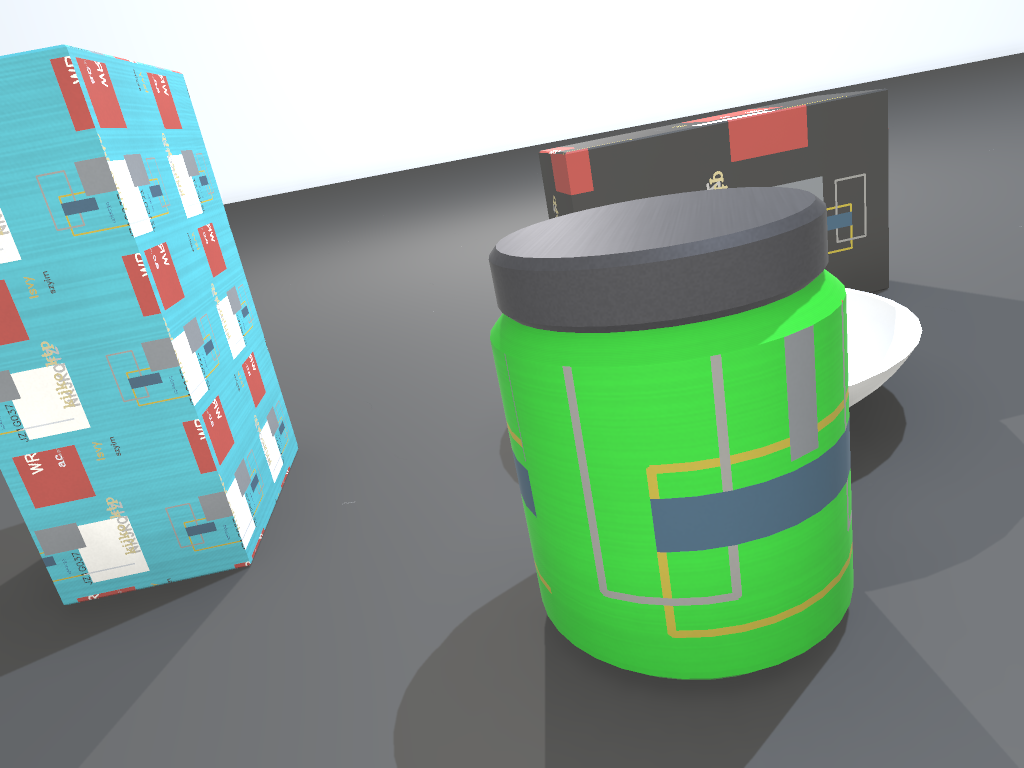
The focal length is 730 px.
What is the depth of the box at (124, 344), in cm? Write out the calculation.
True size ≈ 16.4 cm
Edges: (59, 45), (175, 580)
Size in the image = sqrt((175 - 59)^2 + (580 - 45)^2) = 547 px
Distance from the camera = focal length * true size / size in the image = 730 * 16.4 / 547 = 21.9 cm
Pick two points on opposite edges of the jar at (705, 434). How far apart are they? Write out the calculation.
True size ≈ 7.2 cm
Edges: (515, 462), (848, 414)
Size in the image = sqrt((848 - 515)^2 + (462 - 414)^2) = 336 px
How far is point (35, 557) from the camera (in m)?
0.284
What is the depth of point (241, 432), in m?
0.266
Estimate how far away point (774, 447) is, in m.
0.141
